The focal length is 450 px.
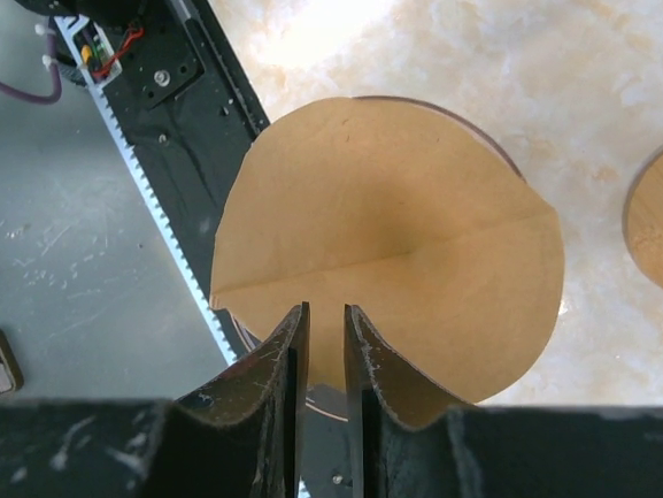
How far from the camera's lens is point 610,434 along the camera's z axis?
3.3cm

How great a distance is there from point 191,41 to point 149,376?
329 mm

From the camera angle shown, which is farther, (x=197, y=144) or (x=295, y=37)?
(x=197, y=144)

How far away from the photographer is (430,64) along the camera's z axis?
0.344m

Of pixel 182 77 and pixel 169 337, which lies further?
pixel 169 337

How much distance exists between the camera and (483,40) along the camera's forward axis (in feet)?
1.085

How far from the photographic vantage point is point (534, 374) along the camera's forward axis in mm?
353

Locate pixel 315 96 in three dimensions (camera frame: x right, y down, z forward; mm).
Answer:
(-13, -127, 375)

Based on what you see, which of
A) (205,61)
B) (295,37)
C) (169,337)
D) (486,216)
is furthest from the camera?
(169,337)

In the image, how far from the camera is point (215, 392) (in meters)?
0.077

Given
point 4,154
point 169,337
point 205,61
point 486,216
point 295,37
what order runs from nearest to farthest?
point 486,216
point 295,37
point 205,61
point 169,337
point 4,154

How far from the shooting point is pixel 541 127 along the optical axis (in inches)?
12.88

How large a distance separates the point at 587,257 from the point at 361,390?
0.310 m

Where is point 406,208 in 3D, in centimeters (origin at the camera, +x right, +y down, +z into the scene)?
(2.7, -1.4, 16.2)

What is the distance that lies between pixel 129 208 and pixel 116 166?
4.3 centimetres

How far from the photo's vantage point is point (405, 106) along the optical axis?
146mm

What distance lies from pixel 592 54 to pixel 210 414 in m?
0.355

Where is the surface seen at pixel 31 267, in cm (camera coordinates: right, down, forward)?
(-32.6, 2.0, 48.9)

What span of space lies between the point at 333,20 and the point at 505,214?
279mm

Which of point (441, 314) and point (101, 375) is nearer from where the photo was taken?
point (441, 314)

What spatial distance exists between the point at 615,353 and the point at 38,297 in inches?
21.98

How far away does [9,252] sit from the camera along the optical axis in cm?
49.5

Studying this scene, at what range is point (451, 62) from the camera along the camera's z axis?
1.115 feet
